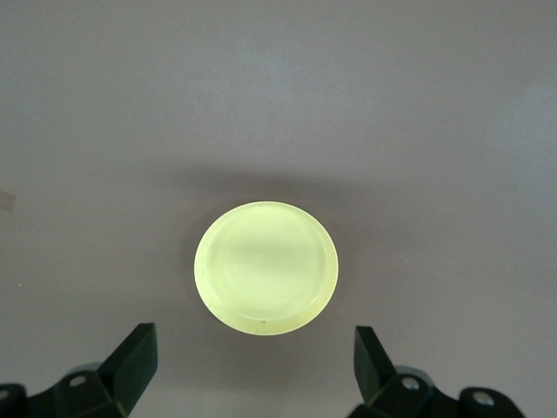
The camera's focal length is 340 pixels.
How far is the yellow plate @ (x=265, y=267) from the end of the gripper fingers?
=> 28.7cm
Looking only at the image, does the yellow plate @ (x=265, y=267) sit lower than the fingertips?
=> no
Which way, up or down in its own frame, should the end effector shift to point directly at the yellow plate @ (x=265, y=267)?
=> down
